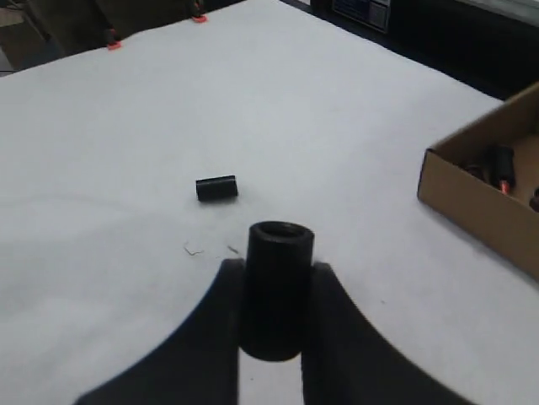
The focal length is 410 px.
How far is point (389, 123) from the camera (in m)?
0.413
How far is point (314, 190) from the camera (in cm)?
35.0
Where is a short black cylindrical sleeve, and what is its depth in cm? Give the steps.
Position in the image: (277, 291)
Edge pixels: (268, 361), (283, 222)
Size in pixels = √((283 − 268)² + (361 − 222)²) = 140 px
Real size ≈ 3.7 cm
Distance from the camera = focal length × real size / size in pixels = 410 × 3.7 / 140 = 10.8 cm
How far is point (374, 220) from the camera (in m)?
0.321
